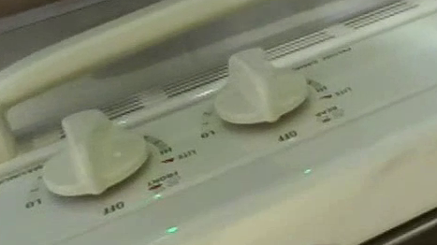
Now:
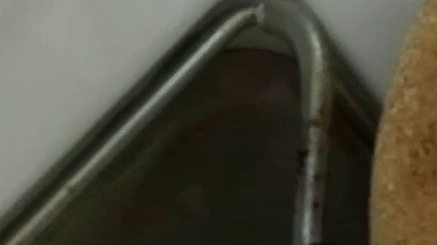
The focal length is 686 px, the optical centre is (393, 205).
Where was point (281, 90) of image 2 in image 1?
out of view
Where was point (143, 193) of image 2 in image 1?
out of view
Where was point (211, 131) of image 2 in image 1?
out of view
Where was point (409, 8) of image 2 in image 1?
out of view
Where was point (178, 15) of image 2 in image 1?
out of view
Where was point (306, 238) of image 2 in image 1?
out of view
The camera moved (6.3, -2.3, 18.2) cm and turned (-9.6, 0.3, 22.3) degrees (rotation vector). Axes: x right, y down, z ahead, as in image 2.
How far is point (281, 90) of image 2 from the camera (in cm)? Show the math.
Match in image 1: out of view, so can't triangulate
Depth ≈ 20.3 cm
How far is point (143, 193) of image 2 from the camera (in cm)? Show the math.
Match in image 1: out of view, so can't triangulate
Depth ≈ 18.7 cm
